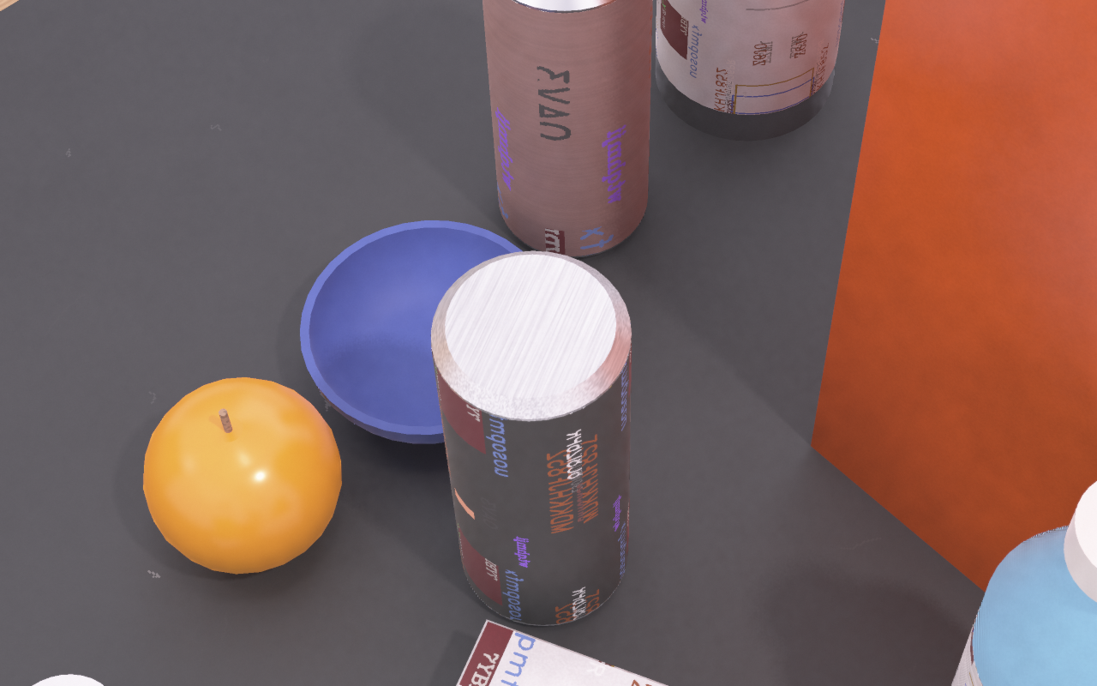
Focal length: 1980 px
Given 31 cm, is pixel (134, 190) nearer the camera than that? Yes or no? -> no
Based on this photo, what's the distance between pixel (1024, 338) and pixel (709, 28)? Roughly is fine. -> roughly 20 cm
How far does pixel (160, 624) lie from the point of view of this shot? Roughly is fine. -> roughly 62 cm
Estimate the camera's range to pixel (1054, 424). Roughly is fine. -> roughly 53 cm
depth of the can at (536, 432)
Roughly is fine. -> roughly 51 cm
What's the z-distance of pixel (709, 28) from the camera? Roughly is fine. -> roughly 68 cm
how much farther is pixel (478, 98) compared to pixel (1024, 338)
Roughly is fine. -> roughly 22 cm
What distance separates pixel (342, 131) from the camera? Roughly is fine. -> roughly 73 cm
